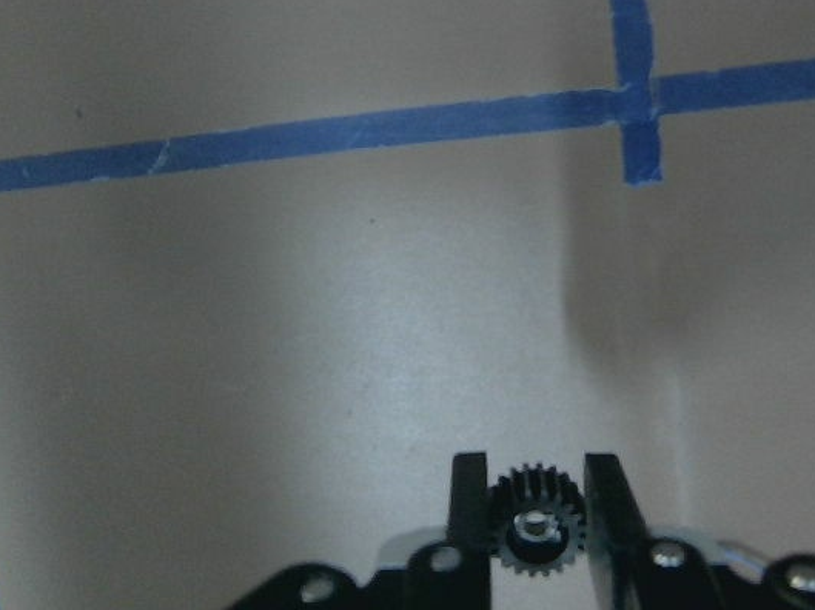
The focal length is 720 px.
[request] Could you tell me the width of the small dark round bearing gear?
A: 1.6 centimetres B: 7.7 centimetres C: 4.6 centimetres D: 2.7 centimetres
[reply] A: 1.6 centimetres
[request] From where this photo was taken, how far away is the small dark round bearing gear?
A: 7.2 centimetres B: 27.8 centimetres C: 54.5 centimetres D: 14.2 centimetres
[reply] D: 14.2 centimetres
